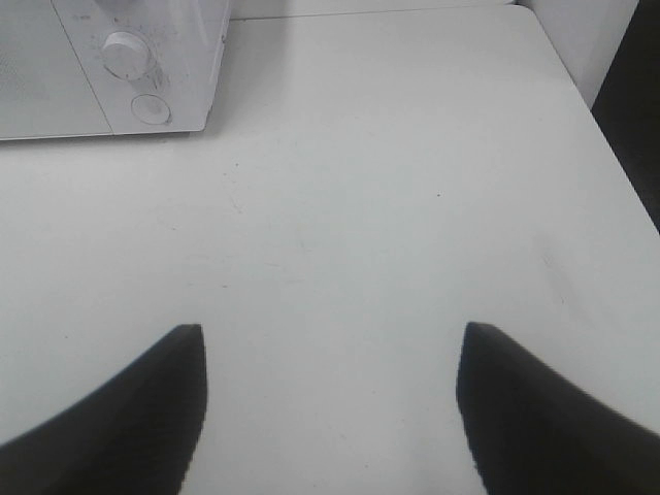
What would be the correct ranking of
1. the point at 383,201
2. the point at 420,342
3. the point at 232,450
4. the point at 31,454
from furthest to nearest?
1. the point at 383,201
2. the point at 420,342
3. the point at 232,450
4. the point at 31,454

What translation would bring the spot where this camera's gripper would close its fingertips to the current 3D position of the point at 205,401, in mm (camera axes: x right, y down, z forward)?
(-30, 10, 3)

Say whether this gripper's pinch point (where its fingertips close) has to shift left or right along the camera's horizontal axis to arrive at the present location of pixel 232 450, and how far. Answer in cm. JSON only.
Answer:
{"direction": "left", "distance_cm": 6.4}

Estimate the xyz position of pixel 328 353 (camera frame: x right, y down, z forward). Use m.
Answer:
(-0.001, 0.093, 0.382)

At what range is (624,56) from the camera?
1.755 feet

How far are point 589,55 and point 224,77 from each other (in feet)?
1.32

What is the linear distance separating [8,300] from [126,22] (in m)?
0.25

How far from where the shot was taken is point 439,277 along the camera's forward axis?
1.379ft

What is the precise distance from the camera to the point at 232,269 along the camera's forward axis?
1.426 feet

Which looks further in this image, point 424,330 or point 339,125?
point 339,125

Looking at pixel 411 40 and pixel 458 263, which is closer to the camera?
pixel 458 263

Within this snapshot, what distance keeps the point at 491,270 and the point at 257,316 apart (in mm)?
193

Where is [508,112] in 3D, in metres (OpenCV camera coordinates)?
(0.190, -0.122, 0.550)

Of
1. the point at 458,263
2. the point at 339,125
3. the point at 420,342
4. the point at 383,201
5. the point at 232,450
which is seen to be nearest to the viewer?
the point at 232,450

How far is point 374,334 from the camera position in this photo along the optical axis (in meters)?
0.39

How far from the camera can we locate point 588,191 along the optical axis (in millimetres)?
474

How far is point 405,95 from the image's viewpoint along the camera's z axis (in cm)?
57.7

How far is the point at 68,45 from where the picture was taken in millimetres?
448

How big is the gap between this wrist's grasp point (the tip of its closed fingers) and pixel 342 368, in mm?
264

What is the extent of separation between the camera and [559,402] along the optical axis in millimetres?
84

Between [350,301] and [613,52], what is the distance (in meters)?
0.39

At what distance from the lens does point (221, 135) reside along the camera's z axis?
0.55 metres

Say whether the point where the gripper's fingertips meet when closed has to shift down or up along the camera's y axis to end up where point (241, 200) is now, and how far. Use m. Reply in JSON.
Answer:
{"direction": "up", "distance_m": 0.057}

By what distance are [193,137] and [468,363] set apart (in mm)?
481

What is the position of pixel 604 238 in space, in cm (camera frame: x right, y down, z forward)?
(23.1, 0.9, 43.8)

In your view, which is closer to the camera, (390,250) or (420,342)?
(420,342)

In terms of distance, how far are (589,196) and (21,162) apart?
554 millimetres
